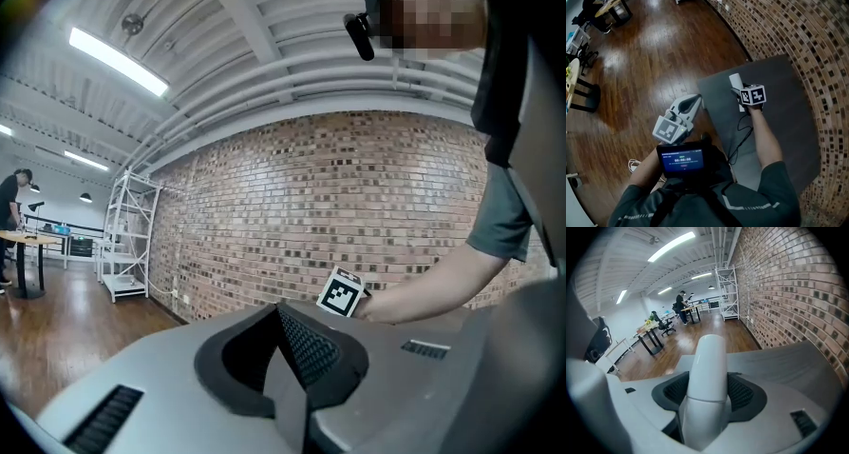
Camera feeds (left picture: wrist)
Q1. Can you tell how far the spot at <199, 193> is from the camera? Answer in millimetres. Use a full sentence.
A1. Looking through the camera, the spot at <199, 193> is about 1555 mm away.

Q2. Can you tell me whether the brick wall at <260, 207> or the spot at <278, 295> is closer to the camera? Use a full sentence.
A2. Between the spot at <278, 295> and the brick wall at <260, 207>, the nearer to the camera turns out to be the spot at <278, 295>.

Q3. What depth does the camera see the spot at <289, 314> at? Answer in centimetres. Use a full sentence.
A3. The distance between the lens and the spot at <289, 314> is 9.3 cm.

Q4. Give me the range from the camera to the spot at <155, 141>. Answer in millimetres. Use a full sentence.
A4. Relative to the camera, the spot at <155, 141> sits at a depth of 1756 mm.

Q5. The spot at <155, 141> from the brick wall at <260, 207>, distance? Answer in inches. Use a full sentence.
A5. Measured point to point, the spot at <155, 141> and the brick wall at <260, 207> are 98.0 in apart.

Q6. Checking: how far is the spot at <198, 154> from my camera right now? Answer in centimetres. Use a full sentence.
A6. The z-distance from the camera to the spot at <198, 154> is 173.9 cm.

